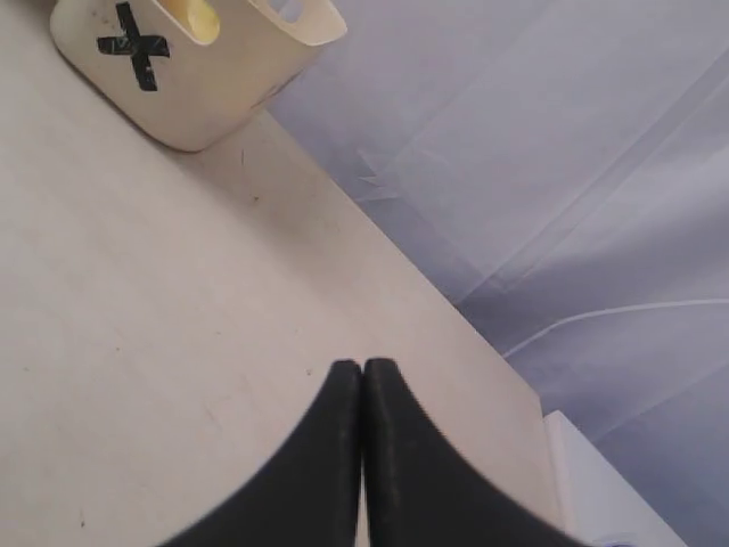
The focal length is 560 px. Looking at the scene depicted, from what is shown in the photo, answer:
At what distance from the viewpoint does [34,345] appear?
0.905ft

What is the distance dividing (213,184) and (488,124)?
1.321ft

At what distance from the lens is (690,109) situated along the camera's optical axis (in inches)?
26.36

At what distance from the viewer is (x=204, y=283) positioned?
1.295 ft

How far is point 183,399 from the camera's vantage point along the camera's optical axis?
32.1 cm

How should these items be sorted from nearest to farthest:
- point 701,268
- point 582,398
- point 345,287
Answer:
point 345,287 < point 701,268 < point 582,398

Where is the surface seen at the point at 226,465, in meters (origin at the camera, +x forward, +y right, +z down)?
(0.314, -0.076, 0.120)

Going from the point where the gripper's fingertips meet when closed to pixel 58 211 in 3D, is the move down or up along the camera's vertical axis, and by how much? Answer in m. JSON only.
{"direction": "up", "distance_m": 0.055}

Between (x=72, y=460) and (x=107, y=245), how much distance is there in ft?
0.457

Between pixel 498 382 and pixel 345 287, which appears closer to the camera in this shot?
pixel 345 287

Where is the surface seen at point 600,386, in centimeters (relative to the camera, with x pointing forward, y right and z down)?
(81.5, 34.3, 19.7)

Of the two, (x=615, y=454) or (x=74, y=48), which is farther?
(x=615, y=454)

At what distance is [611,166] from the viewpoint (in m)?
0.715

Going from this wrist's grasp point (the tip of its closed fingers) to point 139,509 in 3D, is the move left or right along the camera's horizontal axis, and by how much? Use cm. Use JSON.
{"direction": "left", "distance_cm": 10.3}

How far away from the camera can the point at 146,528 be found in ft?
0.857

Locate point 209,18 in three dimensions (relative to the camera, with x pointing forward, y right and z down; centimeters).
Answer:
(41.3, -11.2, -16.9)

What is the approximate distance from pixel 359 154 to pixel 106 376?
0.557m

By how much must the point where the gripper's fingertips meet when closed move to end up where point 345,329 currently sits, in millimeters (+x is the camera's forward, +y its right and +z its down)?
(373, -15, 38)

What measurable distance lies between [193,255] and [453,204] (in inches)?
18.18

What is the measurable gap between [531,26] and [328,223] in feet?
1.155

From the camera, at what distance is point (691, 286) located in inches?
28.73

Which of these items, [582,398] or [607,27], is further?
[582,398]

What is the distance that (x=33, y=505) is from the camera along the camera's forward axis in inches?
9.15

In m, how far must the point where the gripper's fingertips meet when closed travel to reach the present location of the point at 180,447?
0.217

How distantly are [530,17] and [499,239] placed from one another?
0.286 m

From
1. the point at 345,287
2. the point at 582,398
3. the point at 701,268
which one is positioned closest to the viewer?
the point at 345,287

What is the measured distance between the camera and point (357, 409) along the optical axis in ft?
0.309
